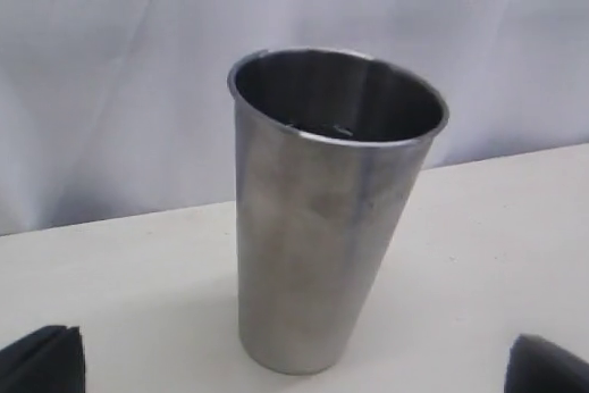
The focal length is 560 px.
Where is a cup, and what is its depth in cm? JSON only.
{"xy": [321, 205], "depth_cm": 21.5}
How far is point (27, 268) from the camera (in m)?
0.339
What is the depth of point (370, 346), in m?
0.325
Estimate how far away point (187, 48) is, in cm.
33.0
